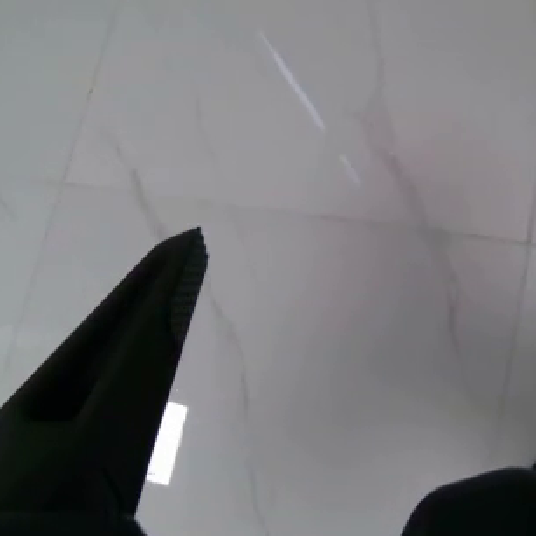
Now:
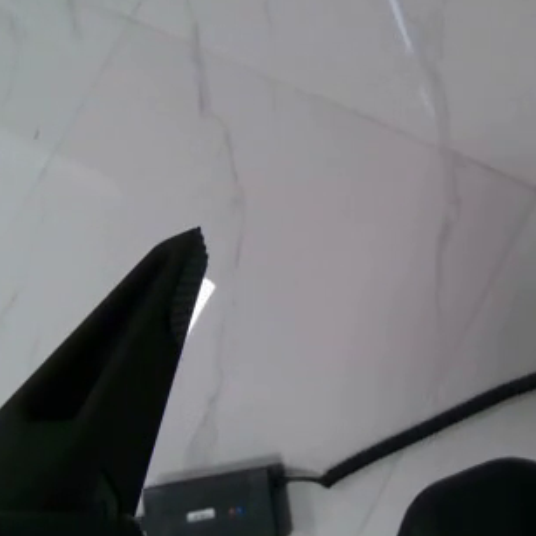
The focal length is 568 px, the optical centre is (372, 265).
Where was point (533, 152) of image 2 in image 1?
[512, 211]
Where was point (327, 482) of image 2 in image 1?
out of view
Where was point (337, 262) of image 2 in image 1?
[352, 373]
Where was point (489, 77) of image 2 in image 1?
[446, 151]
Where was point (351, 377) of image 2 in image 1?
[403, 490]
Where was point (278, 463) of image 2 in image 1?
out of view
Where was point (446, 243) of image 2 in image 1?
[456, 323]
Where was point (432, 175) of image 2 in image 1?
[420, 259]
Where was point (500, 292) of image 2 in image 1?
[525, 357]
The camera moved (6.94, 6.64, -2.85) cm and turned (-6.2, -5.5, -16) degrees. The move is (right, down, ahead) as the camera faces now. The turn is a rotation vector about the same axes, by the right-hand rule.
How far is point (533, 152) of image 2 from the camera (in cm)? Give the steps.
Match in image 1: (512, 211)
Lens distortion: small
Without the rotation = (512, 211) rotated by (6.2, 5.5, 16) degrees = (592, 197)
Shift in x = 592 - 533 = 59 px
Pixels from centre = 592 - 372 = 220 px
Depth = (focal length · move right - pixels from centre · move ahead) / shift = (568 · 6.94 - 220 · (-2.85)) / 59 = (3941.92 - (-627)) / 59 = 4568.92 / 59 = 77.4 cm
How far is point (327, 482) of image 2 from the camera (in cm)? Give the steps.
Match in image 1: out of view, so can't triangulate
Depth by eye ≈ 77.1 cm
